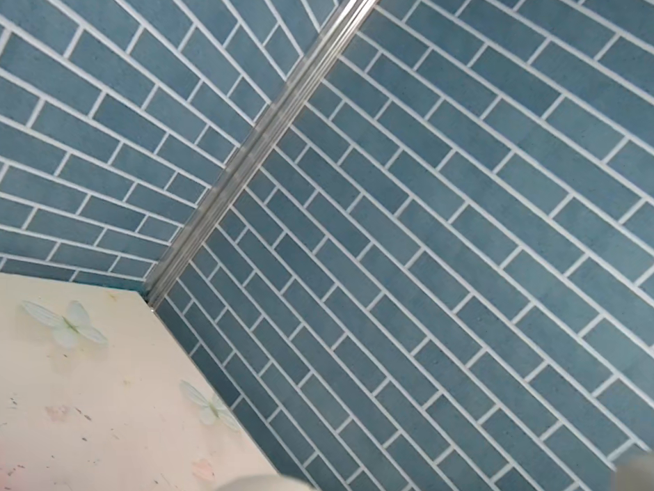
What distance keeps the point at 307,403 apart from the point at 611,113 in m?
0.55

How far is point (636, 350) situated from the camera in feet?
2.07

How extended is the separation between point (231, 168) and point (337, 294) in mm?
277

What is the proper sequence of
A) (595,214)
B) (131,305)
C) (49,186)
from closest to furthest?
(49,186)
(595,214)
(131,305)

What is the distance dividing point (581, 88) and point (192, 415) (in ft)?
2.15

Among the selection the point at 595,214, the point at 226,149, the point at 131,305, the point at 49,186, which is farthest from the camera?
the point at 226,149

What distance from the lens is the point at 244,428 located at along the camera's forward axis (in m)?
0.69

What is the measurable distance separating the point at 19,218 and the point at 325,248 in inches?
17.45

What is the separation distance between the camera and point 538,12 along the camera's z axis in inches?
28.85

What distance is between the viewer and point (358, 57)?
804 mm

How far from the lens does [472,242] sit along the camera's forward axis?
70.7 centimetres

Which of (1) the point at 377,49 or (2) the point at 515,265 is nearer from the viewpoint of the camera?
(2) the point at 515,265

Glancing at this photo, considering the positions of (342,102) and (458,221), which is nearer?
(458,221)

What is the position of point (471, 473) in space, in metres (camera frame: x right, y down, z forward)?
(0.199, 0.302, 0.655)

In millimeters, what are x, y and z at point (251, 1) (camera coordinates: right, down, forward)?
(-105, -287, 651)

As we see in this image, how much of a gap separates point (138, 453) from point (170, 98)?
0.43m

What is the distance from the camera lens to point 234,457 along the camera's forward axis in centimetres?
61.5

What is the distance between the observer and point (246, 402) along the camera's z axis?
0.77m

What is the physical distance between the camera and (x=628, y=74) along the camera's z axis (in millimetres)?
688

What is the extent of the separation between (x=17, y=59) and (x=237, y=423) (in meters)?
0.52

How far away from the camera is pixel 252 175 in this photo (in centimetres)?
82.6

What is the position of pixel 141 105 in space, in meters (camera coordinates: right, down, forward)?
(-0.242, -0.164, 0.603)

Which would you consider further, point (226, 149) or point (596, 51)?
point (226, 149)
